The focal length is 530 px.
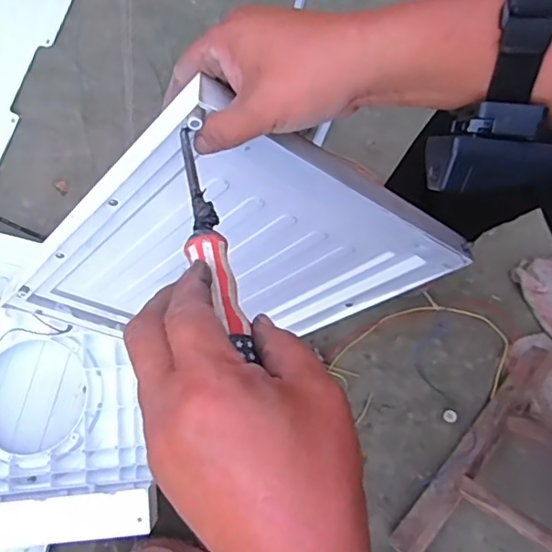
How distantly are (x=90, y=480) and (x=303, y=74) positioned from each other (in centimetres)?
53.9

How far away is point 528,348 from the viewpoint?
0.77 m

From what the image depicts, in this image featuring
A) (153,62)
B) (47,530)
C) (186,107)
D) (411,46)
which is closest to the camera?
(411,46)

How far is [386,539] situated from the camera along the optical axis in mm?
700

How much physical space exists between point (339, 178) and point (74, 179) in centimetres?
49.6

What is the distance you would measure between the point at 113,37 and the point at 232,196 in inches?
21.36

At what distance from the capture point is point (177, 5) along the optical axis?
0.82 meters

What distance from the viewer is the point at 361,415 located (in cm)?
72.8

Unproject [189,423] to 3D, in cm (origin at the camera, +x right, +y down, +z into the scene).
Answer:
(-3.5, 5.7, 20.8)

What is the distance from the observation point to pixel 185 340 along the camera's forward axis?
225 millimetres

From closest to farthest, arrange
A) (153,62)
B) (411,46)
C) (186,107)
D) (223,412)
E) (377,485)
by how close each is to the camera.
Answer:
(223,412), (411,46), (186,107), (377,485), (153,62)

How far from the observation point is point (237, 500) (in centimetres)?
20.5

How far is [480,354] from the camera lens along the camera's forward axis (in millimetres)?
754

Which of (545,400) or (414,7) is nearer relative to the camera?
(414,7)

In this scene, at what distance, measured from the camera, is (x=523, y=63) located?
0.27 metres

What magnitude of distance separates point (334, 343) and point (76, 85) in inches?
21.19

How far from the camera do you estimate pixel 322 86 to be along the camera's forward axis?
0.28 metres

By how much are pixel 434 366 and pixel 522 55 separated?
1.765ft

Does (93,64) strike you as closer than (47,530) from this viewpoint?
No

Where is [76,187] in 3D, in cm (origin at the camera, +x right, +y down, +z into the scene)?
(-29.3, -12.9, 73.9)

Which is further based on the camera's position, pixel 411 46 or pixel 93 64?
pixel 93 64

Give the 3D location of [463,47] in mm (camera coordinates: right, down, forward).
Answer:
(92, -115, 273)

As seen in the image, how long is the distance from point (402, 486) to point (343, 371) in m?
0.16
